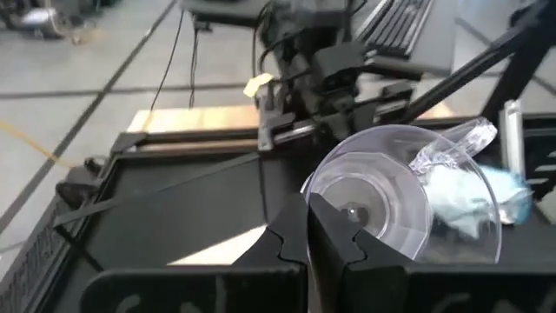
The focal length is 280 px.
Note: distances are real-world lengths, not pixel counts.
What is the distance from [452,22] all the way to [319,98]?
766mm

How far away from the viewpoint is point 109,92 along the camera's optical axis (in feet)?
8.21

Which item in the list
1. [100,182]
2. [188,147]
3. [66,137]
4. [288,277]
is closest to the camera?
[288,277]

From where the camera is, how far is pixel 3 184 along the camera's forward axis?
175.6 cm

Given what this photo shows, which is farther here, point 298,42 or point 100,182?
point 100,182

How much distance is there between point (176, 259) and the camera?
0.42 metres

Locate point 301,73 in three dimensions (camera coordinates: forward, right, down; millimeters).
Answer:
(375, 29, -114)

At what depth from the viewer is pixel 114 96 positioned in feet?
8.02

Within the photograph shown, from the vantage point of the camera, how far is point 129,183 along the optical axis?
1.733 ft

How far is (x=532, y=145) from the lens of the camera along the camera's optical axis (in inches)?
22.03

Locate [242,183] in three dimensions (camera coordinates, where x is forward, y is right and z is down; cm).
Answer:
(51.6, -6.8, 4.5)

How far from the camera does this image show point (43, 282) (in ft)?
1.29

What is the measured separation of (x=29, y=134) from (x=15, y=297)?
7.555 ft

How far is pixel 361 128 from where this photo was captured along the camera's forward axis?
329 mm

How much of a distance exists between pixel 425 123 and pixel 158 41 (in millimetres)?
3396

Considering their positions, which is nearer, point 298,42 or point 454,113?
point 298,42

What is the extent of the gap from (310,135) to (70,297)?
15.67 inches

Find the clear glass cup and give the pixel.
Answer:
(391, 200)
